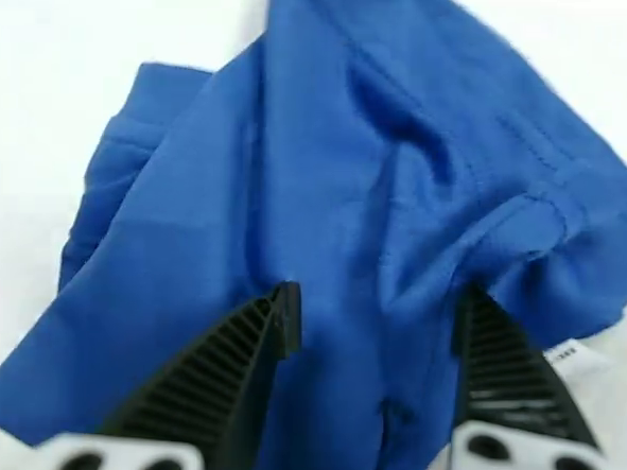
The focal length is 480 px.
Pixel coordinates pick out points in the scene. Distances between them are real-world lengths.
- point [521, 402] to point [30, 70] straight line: 149 millimeters.
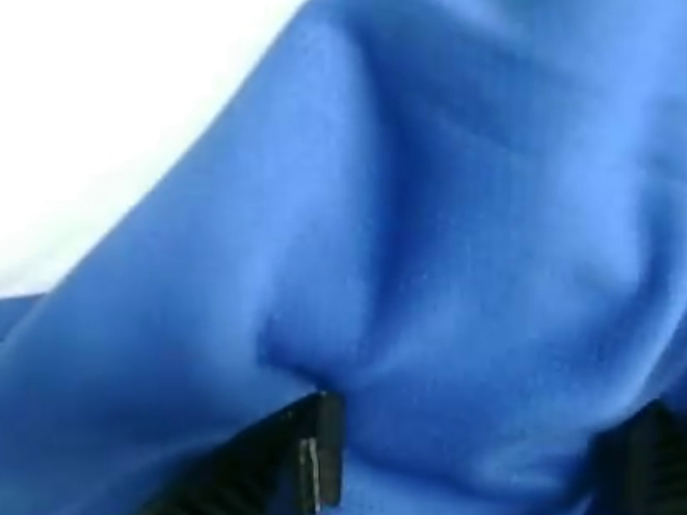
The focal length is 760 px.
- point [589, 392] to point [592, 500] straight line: 22 millimeters.
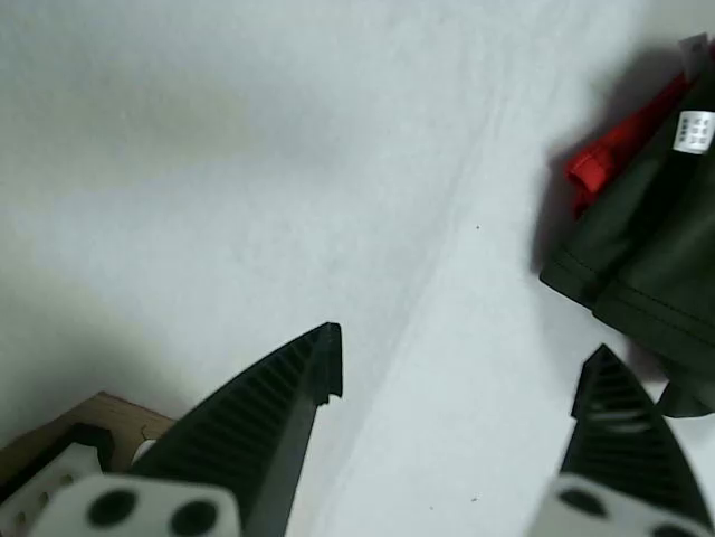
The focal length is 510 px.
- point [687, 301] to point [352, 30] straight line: 164 millimeters.
